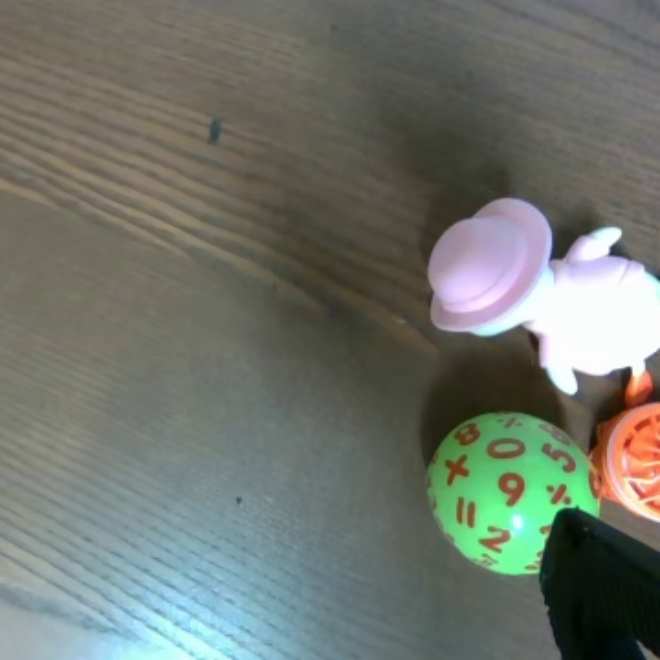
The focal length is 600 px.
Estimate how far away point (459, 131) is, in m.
0.32
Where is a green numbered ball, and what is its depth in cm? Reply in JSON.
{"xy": [508, 468], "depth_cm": 22.6}
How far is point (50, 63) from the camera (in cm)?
34.6
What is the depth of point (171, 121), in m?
0.33
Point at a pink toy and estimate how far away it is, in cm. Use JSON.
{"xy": [594, 305], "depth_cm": 25.7}
